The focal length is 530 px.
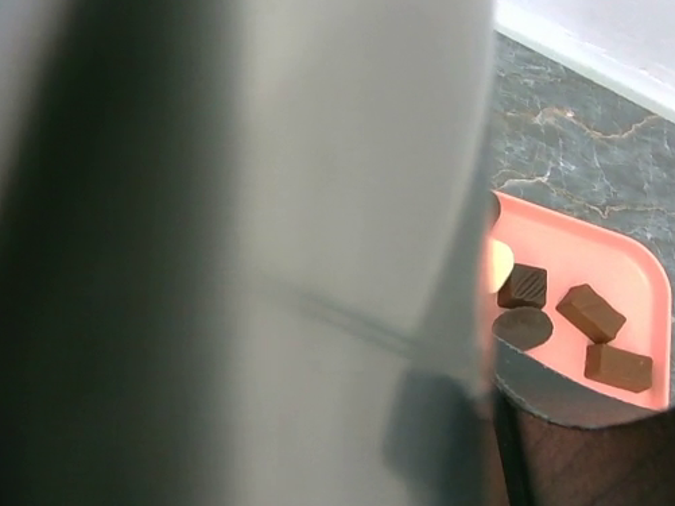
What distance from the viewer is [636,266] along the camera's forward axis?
0.337 meters

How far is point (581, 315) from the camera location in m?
0.311

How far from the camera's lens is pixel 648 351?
0.317 m

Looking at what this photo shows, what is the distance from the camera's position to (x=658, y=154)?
0.381 metres

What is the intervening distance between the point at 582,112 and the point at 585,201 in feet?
0.254

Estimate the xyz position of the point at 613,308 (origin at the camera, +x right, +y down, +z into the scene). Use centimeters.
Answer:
(17.5, 3.5, 32.5)

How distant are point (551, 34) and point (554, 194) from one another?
0.478 feet

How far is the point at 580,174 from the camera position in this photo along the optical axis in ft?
1.194

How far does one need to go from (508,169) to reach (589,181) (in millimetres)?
61

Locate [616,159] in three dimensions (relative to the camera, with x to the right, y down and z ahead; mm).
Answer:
(205, -68, 373)

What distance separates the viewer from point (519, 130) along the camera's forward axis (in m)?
0.372

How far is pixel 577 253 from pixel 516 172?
0.068 m

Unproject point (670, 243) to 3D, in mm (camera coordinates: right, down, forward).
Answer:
(231, -6, 353)

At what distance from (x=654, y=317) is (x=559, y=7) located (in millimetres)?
243

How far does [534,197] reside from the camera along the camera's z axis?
35.2 centimetres

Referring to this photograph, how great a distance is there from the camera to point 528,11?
40.5cm

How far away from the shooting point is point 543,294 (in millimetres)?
308

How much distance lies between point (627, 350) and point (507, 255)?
96mm
